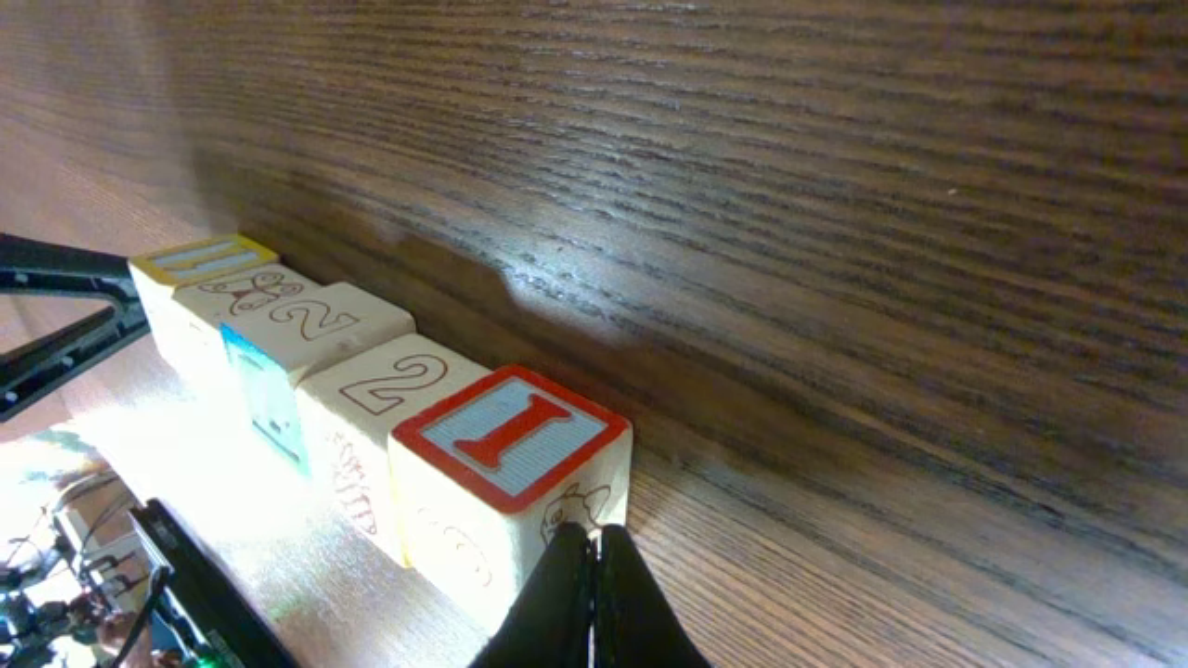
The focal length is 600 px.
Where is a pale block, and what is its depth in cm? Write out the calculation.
Location: (374, 390)
Edges: (340, 506), (413, 334)
Span in the image = √((413 − 340)² + (506 − 334)²) = 187 px
True span ≈ 3.8 cm
Distance from the camera = focal length × true span ÷ span in the image = 600 × 3.8 ÷ 187 = 12.2 cm
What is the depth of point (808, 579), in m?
0.092
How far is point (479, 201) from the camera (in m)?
0.110
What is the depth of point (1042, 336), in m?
0.062
